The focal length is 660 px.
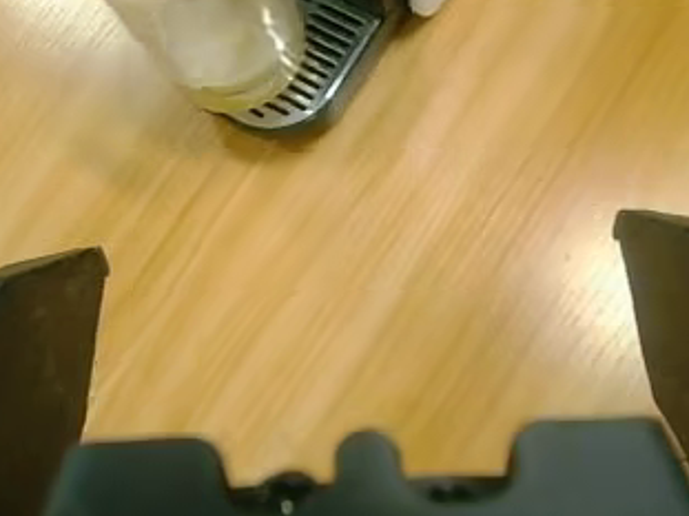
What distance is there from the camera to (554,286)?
285 mm

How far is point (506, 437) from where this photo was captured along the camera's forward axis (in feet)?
0.880

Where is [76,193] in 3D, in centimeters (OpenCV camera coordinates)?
(-13.2, -3.1, 33.0)

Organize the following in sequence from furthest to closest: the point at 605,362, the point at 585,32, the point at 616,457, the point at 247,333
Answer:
the point at 585,32
the point at 247,333
the point at 605,362
the point at 616,457

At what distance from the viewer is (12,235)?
328mm

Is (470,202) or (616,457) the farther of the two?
(470,202)

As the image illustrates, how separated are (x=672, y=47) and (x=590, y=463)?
12.30 inches

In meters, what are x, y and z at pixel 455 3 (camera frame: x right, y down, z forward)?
(0.055, -0.126, 0.334)

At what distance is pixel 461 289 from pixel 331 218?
0.227ft

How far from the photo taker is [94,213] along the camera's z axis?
0.326 meters

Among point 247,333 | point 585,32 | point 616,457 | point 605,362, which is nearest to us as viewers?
point 616,457

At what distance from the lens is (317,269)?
0.302 meters

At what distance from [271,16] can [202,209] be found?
0.099 m

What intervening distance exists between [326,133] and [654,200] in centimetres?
15.3

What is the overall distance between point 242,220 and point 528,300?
0.448 ft

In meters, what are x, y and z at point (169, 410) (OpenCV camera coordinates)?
(-0.078, 0.068, 0.291)

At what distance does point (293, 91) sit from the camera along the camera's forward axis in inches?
11.82

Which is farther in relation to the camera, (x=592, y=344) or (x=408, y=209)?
(x=408, y=209)

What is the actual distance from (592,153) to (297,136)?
0.453 ft

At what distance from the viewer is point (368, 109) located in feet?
1.060

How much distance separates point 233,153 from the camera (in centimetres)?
32.5

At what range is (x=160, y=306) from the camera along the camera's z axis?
306 mm

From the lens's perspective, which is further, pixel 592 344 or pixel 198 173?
pixel 198 173
